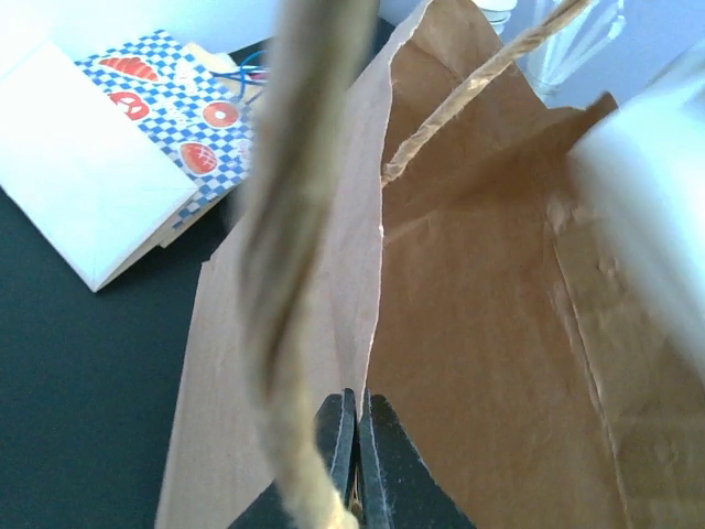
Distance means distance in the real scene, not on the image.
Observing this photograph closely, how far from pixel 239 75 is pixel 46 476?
491mm

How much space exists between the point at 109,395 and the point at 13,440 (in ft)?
0.248

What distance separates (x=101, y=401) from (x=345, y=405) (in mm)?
386

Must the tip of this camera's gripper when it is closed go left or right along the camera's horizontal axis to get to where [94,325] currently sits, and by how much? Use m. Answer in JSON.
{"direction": "left", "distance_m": 0.254}

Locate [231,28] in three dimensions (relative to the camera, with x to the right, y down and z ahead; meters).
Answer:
(-0.189, -0.371, 0.662)

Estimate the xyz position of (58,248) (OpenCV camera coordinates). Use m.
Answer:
(-0.297, -0.019, 0.431)

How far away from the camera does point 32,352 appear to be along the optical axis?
395 mm

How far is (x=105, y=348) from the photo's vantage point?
1.338ft

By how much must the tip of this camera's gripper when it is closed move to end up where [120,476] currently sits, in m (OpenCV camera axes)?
(-0.196, 0.142, 0.262)

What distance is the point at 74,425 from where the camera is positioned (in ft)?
1.215

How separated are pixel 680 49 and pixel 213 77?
0.644 metres

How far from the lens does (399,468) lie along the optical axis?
2.37 inches

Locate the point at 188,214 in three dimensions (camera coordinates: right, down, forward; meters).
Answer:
(-0.174, -0.056, 0.456)

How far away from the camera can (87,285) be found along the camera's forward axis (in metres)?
0.436

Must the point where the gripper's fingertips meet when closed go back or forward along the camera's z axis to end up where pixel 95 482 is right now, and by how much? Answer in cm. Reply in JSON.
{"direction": "forward", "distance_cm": 25.6}

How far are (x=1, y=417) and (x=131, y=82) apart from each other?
1.283ft

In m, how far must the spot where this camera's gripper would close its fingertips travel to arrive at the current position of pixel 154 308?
0.398

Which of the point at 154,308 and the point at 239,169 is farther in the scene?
the point at 239,169

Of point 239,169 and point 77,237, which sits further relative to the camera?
point 239,169

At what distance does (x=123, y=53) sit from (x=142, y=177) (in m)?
0.226

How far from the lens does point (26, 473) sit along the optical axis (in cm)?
34.7

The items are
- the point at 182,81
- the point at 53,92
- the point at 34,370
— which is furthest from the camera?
the point at 182,81

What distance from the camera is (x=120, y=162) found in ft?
1.460

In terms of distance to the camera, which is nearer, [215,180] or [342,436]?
[342,436]

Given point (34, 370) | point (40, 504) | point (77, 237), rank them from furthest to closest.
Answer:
1. point (77, 237)
2. point (34, 370)
3. point (40, 504)

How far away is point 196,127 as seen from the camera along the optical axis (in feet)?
1.669

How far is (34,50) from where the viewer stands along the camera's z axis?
487 millimetres
